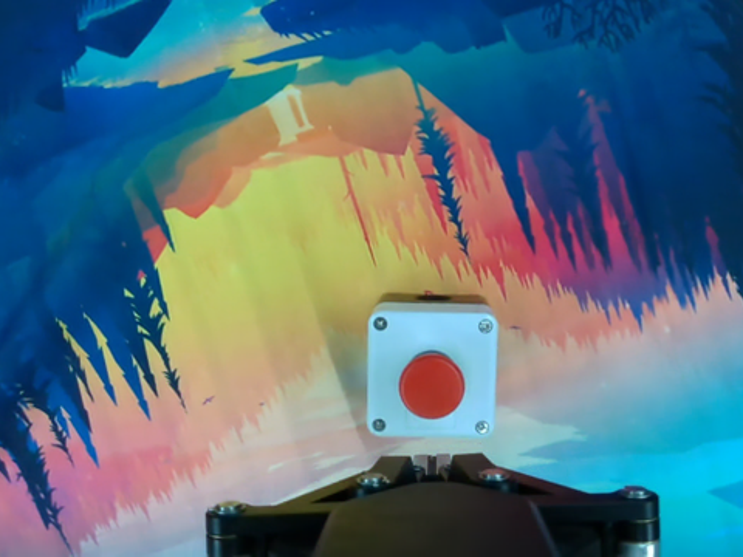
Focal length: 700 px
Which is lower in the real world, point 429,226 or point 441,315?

point 429,226

